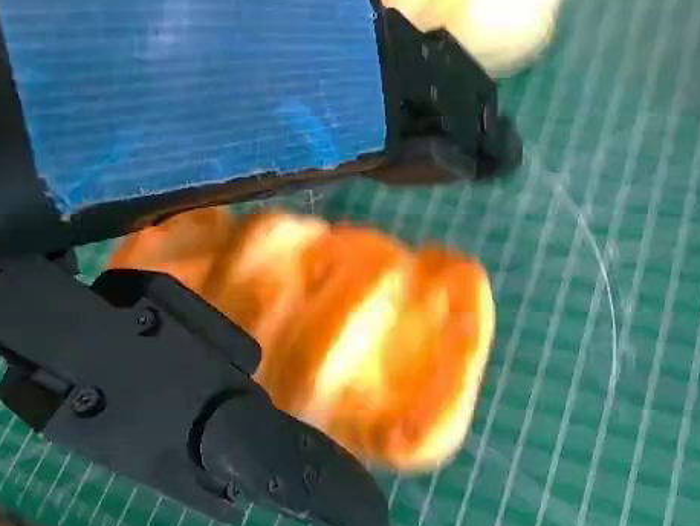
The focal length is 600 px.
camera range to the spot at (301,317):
15.0 centimeters
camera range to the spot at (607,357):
16.4 centimeters
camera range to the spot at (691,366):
15.7 centimeters
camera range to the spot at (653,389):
15.7 centimeters
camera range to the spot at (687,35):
20.4 centimeters
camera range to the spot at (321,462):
10.5 centimeters
